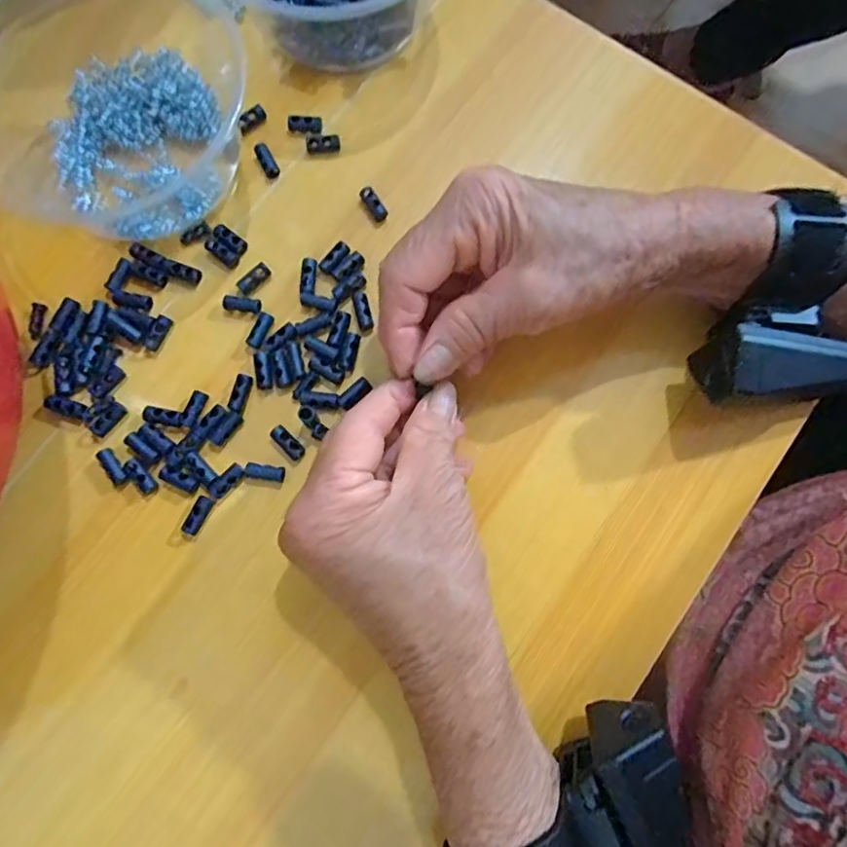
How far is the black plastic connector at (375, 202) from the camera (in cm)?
29.9
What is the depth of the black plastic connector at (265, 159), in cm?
30.4
